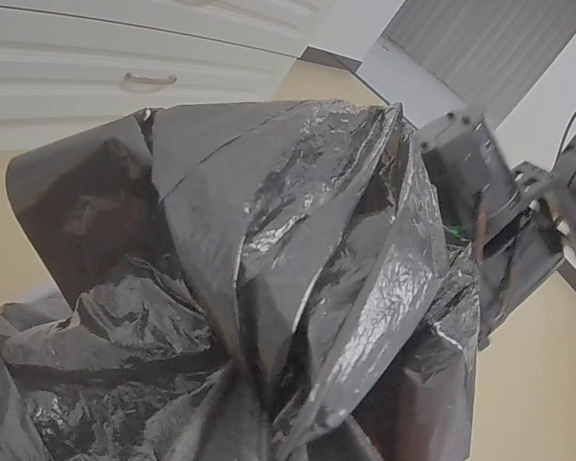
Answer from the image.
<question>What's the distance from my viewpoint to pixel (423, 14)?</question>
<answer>4897 mm</answer>
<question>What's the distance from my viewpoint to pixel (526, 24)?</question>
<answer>4572 mm</answer>
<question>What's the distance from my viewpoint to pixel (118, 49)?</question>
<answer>528 mm</answer>
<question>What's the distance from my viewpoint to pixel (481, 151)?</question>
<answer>192 mm</answer>
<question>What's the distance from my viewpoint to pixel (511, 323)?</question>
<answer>1231 mm</answer>
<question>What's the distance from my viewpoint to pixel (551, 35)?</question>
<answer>4432 mm</answer>
